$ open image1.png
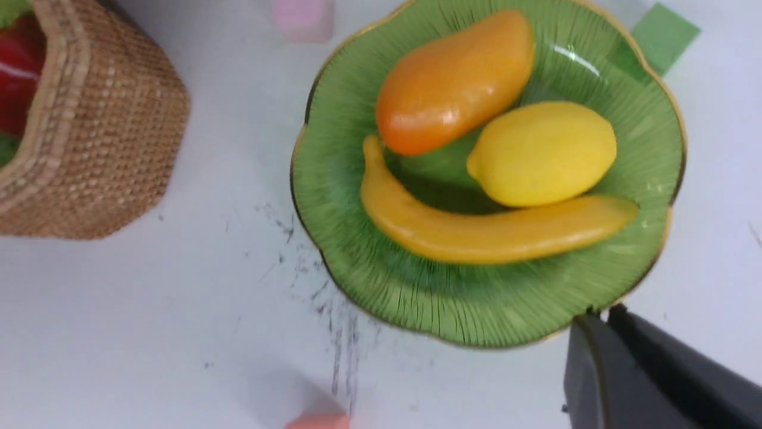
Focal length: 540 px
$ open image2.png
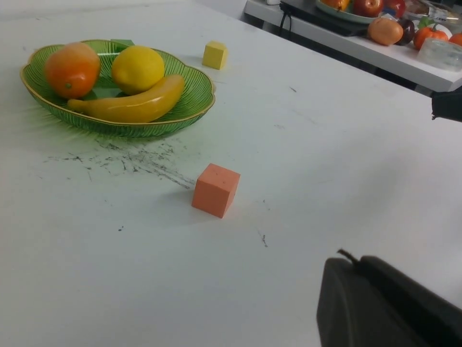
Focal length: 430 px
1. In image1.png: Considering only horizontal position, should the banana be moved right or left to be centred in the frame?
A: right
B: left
B
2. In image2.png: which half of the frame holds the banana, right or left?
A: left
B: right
A
